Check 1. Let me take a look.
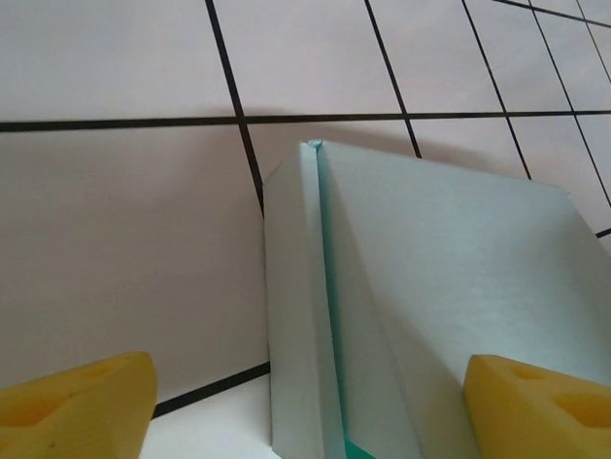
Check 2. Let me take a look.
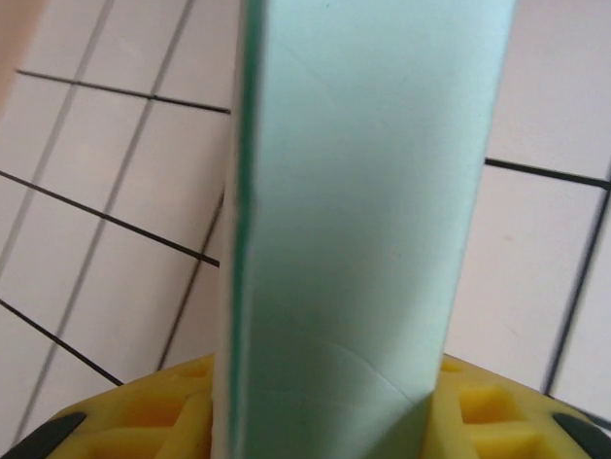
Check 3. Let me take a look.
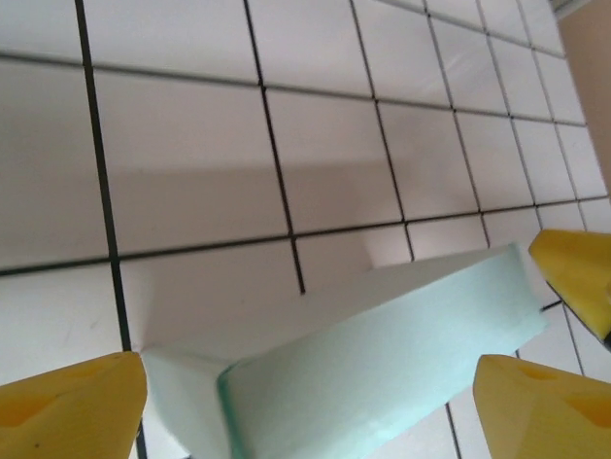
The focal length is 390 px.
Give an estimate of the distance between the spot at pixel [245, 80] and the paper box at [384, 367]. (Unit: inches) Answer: 7.7
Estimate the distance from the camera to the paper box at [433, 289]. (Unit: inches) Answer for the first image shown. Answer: 4.2
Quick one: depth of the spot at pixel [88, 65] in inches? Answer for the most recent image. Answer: 7.7
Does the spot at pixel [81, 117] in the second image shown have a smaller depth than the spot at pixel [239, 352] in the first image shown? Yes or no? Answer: No
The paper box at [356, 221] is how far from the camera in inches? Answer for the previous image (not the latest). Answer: 2.4
